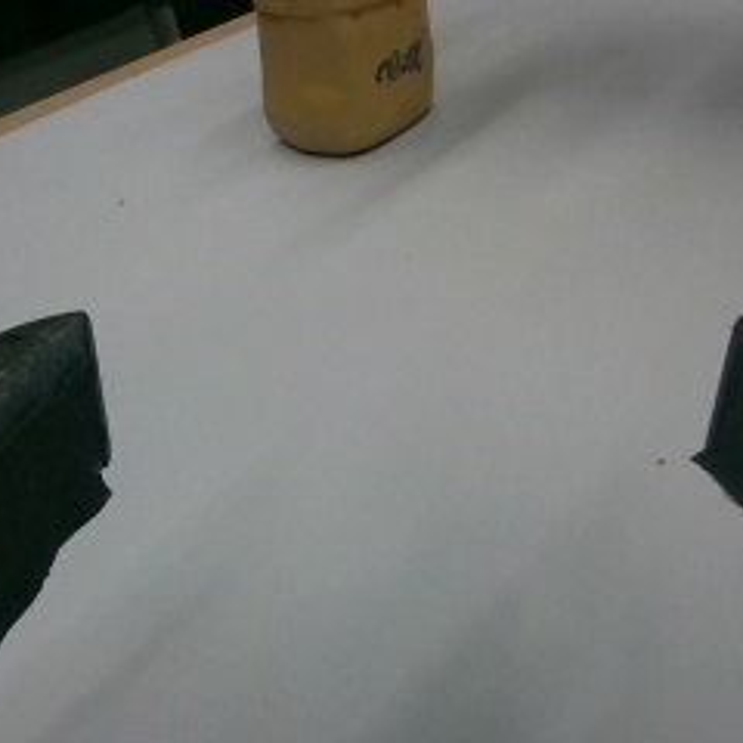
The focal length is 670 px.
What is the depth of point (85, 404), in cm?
9.1
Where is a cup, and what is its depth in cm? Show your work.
Position in the image: (345, 72)
Edge pixels: (264, 78), (431, 78)
Apparent size = 431 - 264 = 167 px
Physical size ≈ 7.7 cm
Distance from the camera = focal length · physical size / apparent size = 670 · 7.7 / 167 = 30.9 cm
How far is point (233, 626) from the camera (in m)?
0.15
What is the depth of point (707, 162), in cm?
26.7
